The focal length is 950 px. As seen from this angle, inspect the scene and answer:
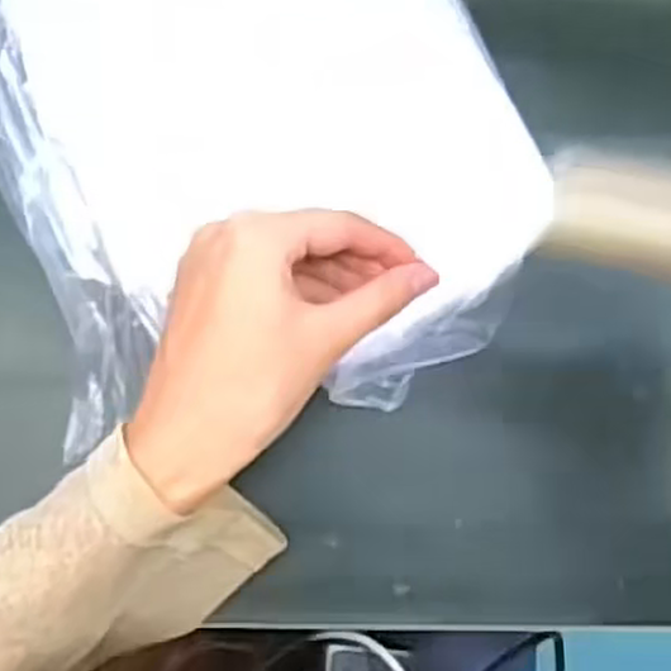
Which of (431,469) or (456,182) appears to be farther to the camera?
(431,469)

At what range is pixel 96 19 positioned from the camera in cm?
40.1

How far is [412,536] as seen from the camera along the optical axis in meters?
0.537

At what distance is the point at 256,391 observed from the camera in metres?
0.329

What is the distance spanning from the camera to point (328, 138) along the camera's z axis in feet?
1.432

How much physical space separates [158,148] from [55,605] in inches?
7.82

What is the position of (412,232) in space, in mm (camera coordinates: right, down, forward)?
(35, -47, 440)

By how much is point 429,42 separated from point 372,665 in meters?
0.298

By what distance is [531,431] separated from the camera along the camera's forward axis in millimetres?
531

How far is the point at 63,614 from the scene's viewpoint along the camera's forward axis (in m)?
0.332

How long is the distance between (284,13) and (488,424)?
0.247m

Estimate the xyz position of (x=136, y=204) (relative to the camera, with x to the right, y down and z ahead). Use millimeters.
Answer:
(-87, -57, 417)

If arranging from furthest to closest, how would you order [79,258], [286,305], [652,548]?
[652,548] → [79,258] → [286,305]

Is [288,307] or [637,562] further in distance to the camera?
[637,562]

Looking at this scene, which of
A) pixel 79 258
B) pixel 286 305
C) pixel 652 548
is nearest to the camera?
pixel 286 305

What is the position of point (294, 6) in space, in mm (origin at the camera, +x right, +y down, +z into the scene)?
(-18, -146, 429)

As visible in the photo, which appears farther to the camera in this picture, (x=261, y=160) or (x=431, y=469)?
(x=431, y=469)

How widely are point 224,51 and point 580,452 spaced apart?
0.282 metres

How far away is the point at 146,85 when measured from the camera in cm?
41.3

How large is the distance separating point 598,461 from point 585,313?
96mm

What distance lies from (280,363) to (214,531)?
80 millimetres

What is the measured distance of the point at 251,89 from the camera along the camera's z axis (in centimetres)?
42.7

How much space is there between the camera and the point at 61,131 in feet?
1.320
